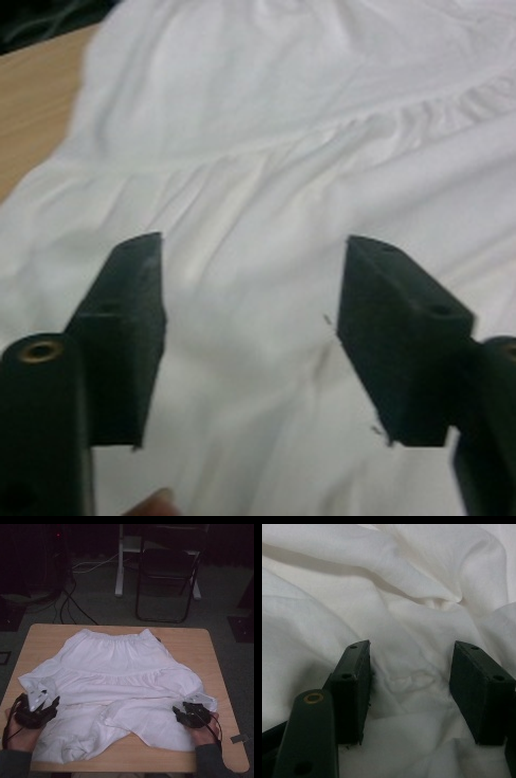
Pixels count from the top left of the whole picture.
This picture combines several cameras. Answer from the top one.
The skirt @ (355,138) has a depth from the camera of 30.0 centimetres.
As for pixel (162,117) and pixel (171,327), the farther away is pixel (162,117).
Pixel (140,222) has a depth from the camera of 27.6 centimetres.
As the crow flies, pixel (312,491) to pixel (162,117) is 26.1 centimetres.
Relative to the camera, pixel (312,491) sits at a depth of 18.7 centimetres.
